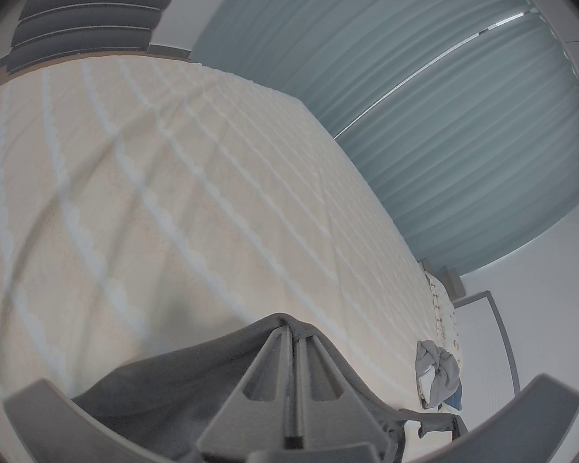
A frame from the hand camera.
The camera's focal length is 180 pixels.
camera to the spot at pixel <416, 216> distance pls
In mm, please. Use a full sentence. The distance from the camera to the spot at pixel <416, 216> is 1226 mm.
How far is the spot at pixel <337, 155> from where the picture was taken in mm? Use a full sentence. Relative to the camera, the spot at pixel <337, 155> sits at a depth of 800 mm.
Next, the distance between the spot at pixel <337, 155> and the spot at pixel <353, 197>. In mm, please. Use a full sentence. The straight-line distance between the spot at pixel <337, 155> and the spot at pixel <353, 197> is 302 mm.
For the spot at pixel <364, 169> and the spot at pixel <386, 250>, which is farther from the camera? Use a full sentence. When the spot at pixel <364, 169> and the spot at pixel <386, 250> are compared by camera distance, the farther is the spot at pixel <364, 169>.
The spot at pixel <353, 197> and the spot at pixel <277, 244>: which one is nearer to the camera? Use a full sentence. Checking the spot at pixel <353, 197> against the spot at pixel <277, 244>, the one with less depth is the spot at pixel <277, 244>.
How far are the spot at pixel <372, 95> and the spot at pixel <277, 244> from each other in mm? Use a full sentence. distance from the spot at pixel <372, 95> to the spot at pixel <277, 244> is roughly 1287 mm
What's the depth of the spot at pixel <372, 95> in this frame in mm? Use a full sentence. The spot at pixel <372, 95> has a depth from the camera of 951 mm.
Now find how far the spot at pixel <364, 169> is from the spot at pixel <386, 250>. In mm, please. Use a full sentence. The real-world distance between the spot at pixel <386, 250> and the spot at pixel <364, 169> is approximately 823 mm.
